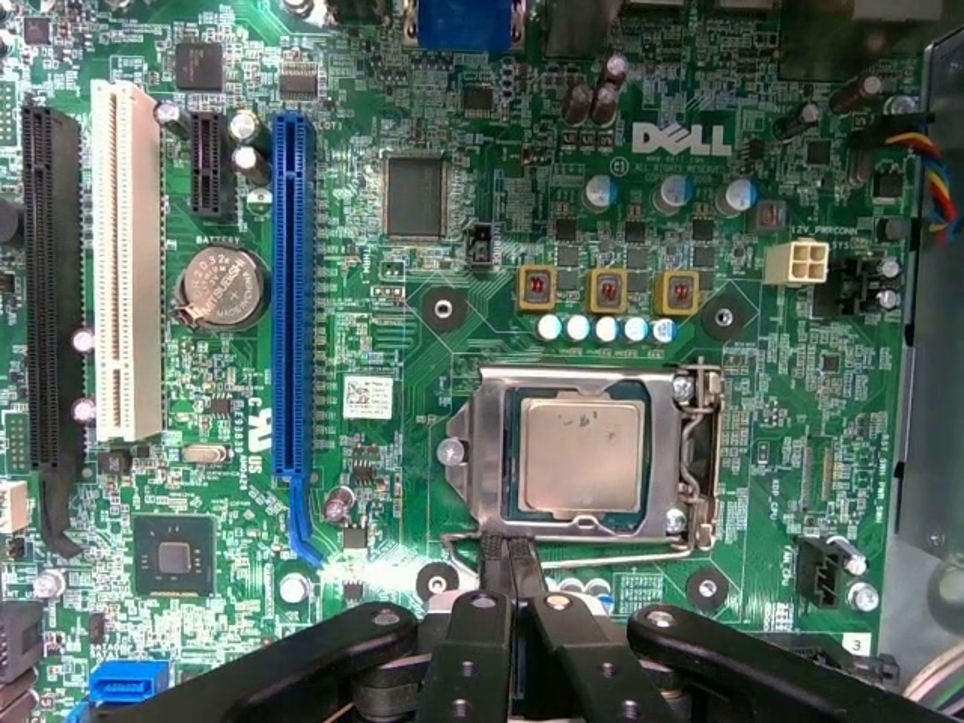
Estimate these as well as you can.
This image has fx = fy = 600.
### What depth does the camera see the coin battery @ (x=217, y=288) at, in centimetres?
About 15.2 cm.

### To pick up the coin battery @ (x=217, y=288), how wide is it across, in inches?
The coin battery @ (x=217, y=288): about 0.9 in.

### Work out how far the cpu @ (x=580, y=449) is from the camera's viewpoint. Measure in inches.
I'd say 6.2 in.

